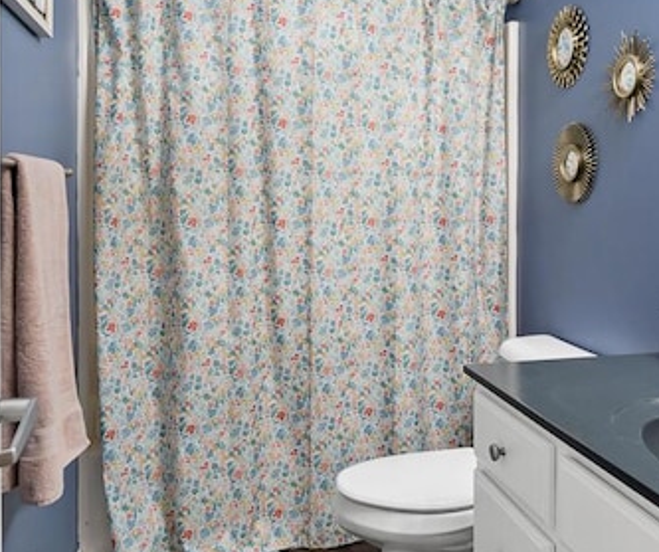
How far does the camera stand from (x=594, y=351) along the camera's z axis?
2.14 metres

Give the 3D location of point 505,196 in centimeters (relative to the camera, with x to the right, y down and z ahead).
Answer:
(65, -29, 275)

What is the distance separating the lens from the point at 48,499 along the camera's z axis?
161cm

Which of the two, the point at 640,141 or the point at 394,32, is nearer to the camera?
the point at 640,141

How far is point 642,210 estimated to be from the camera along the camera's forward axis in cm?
187

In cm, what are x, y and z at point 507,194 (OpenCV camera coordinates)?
(66, -30, 275)

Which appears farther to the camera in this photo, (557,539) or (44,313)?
(44,313)

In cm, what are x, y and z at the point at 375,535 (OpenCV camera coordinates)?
(13, 67, 204)

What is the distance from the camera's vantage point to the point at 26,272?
5.20 ft

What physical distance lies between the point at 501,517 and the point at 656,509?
0.59m

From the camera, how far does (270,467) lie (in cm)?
275

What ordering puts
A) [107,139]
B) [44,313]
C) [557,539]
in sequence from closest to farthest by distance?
[557,539] < [44,313] < [107,139]

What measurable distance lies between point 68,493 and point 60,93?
3.89 ft

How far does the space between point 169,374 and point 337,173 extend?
0.88 metres

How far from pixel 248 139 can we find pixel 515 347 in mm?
1118

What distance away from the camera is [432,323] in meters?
2.77

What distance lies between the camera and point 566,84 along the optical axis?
225 centimetres

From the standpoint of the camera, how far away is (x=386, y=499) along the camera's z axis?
2.02 meters

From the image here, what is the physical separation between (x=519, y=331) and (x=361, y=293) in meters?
0.60

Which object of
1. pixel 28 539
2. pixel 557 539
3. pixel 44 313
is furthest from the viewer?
pixel 28 539

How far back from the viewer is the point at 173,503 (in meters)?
2.72

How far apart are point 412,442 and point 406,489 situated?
0.71 meters

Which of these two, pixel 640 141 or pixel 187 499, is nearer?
pixel 640 141
